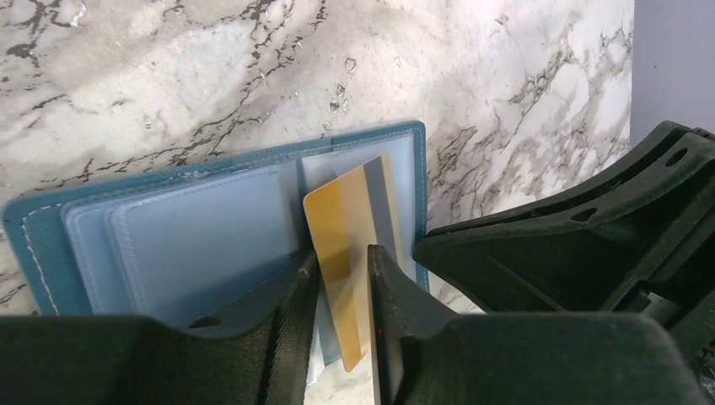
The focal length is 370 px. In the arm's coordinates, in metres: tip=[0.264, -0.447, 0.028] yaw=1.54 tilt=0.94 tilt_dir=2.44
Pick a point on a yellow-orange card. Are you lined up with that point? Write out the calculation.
Yellow-orange card: pixel (341, 220)
Where the gripper would land if lowered straight down: (336, 250)
Offset right in the picture ≈ 0.004 m
Offset up in the picture ≈ 0.011 m
Picture right, in the arm's axes = (cos(yaw), sin(yaw)) = (cos(1.54), sin(1.54)) = (0.031, 1.000)
Picture up, in the arm's axes = (-sin(yaw), cos(yaw)) = (-1.000, 0.031)
Move = offset right · picture right + offset up · picture up = 0.004 · (0.031, 1.000) + 0.011 · (-1.000, 0.031) = (-0.011, 0.004) m
Target = tip + move = (0.264, -0.447) + (-0.011, 0.004) = (0.253, -0.443) m
Length of the move = √((-0.011)² + 0.004²) = 0.012 m
Lined up (within 0.02 m)? 0.012 < 0.02, so yes
